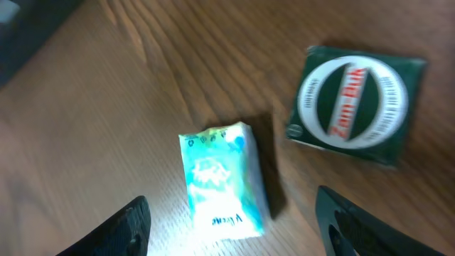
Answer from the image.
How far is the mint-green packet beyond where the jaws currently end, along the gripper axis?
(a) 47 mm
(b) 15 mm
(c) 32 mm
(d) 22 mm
(a) 47 mm
